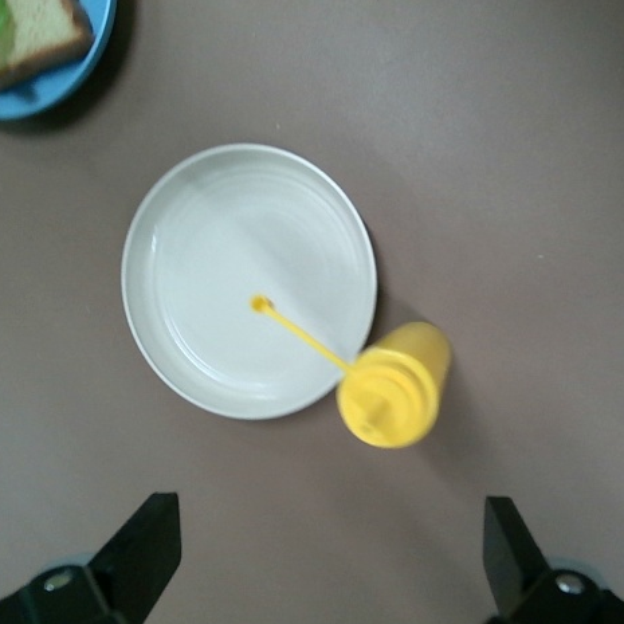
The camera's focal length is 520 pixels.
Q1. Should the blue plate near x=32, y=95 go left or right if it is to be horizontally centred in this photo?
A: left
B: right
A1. B: right

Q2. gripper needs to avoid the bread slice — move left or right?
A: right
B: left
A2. A: right

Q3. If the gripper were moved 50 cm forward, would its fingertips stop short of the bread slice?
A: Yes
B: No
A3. B: No

